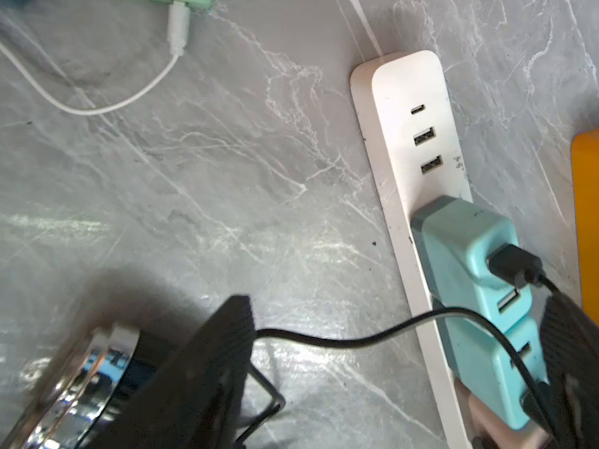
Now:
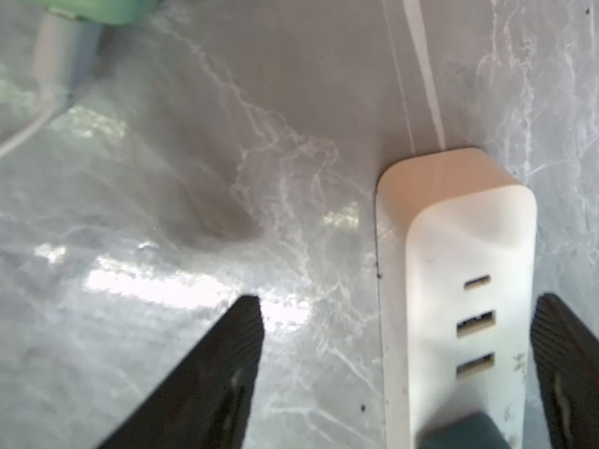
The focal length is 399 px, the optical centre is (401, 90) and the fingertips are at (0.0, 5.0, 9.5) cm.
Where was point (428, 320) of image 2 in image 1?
[396, 136]
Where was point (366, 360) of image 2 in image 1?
[368, 208]
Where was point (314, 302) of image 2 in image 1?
[327, 170]
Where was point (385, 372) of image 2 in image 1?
[380, 206]
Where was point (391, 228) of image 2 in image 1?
[361, 90]
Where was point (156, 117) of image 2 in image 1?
[219, 65]
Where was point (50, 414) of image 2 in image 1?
[188, 253]
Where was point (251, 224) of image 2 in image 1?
[281, 122]
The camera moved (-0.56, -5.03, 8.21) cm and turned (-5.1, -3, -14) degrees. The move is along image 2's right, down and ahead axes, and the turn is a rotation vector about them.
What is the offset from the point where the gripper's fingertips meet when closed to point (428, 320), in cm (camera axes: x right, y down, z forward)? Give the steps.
Same point in image 1: (396, 136)
Lens distortion: small
Corrected for the turn = (396, 136) rotated by (5.1, 3, 14) degrees = (410, 101)
Disparity in y = 101 − 320 = -219 px
Pixels from centre = 101 − 90 = 11 px
Depth = (focal length × move down − pixels from centre × move ahead) / disparity = (399 × (-5.03) − 11 × 8.21) / (-219) = (-2006.97 − 90.31) / (-219) = -2097.28 / (-219) = 9.6 cm
Right of the camera ≈ 0.7 cm
Down from the camera ≈ 5.2 cm
From the fingertips = (right, down, depth) − fingertips = (0.7, 5.2, 9.6) − (0.0, 5.0, 9.5) = (0.7, 0.2, 0.1) cm
If I closed now, would that point be between the fingertips? yes
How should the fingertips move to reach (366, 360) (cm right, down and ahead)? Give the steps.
Same point in image 1: (368, 208)
Lens distortion: small
Corrected for the turn = (368, 208) rotated by (5.1, 3, 14) degrees = (367, 162)
Disparity in y = 162 − 360 = -198 px
Pixels from centre = 162 − 90 = 72 px
Depth = (focal length × move down − pixels from centre × move ahead) / disparity = (399 × (-5.03) − 72 × 8.21) / (-198) = (-2006.97 − 591.12) / (-198) = -2598.09 / (-198) = 13.1 cm
Right of the camera ≈ -1.1 cm
Down from the camera ≈ 8.3 cm
From the fingertips = (right, down, depth) − fingertips = (-1.1, 8.3, 13.1) − (0.0, 5.0, 9.5) = (-1.1, 3.3, 3.6) cm
If I closed now, would that point be between the fingertips? no
